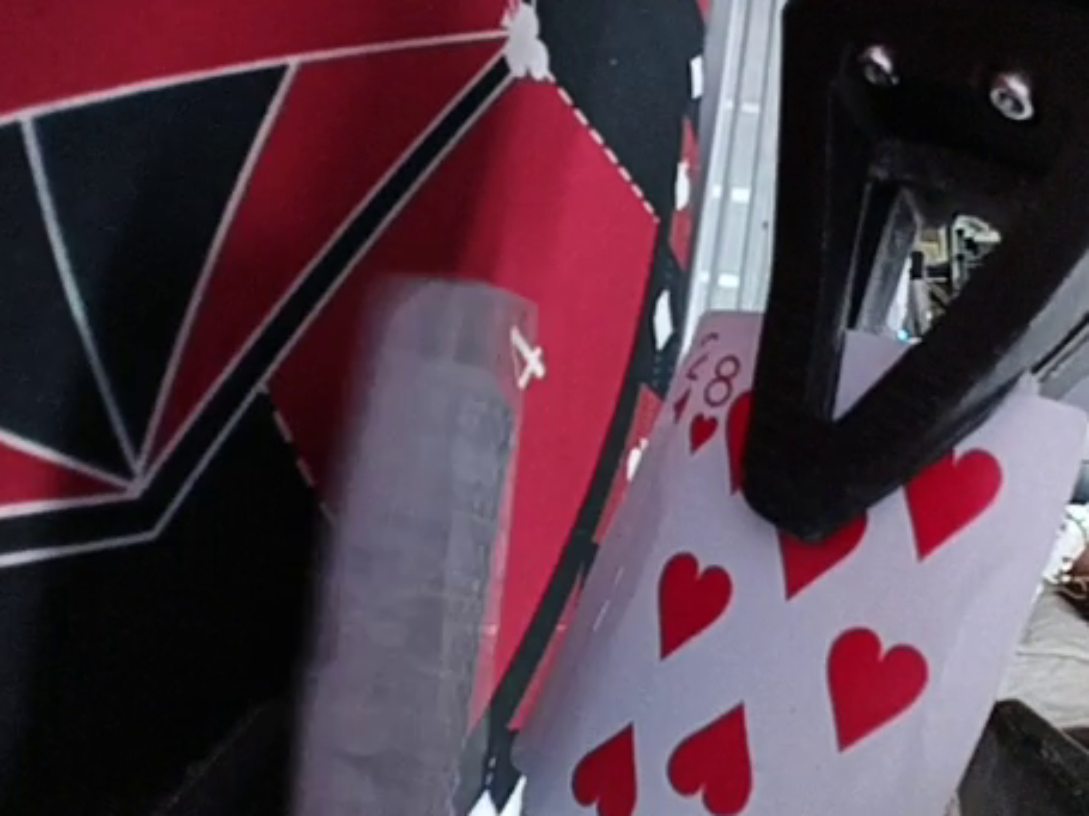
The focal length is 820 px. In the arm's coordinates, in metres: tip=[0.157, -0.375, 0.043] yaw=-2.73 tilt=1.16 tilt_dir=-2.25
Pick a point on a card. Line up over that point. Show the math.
Card: pixel (759, 719)
Where the gripper would land: (372, 683)
Error right in the picture ≈ 0.010 m
Error up in the picture ≈ 0.003 m
Picture right, in the arm's axes = (cos(yaw), sin(yaw)) = (cos(-2.73), sin(-2.73)) = (-0.916, -0.400)
Picture up, in the arm's axes = (-sin(yaw), cos(yaw)) = (0.400, -0.916)
Move = error right × picture right + error up × picture up = 0.010 × (-0.916, -0.400) + 0.003 × (0.400, -0.916) = (-0.008, -0.007) m
Goal = tip + move = (0.157, -0.375) + (-0.008, -0.007) = (0.149, -0.382) m
Distance to move = √((-0.008)² + (-0.007)²) = 0.011 m
Lined up already (within 0.02 m)? 0.011 < 0.02, so yes
